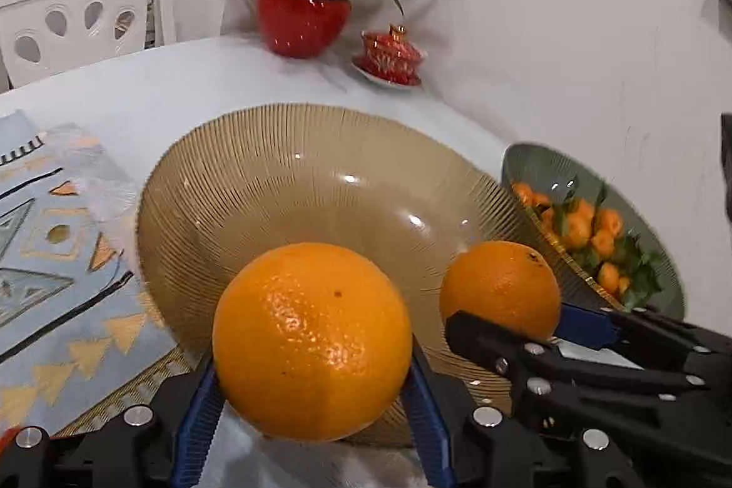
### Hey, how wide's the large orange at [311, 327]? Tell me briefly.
About 5.1 centimeters.

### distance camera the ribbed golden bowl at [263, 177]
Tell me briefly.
29.0 centimeters from the camera.

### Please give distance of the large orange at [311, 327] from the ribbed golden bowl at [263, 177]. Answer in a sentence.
The distance is about 21.9 centimeters.

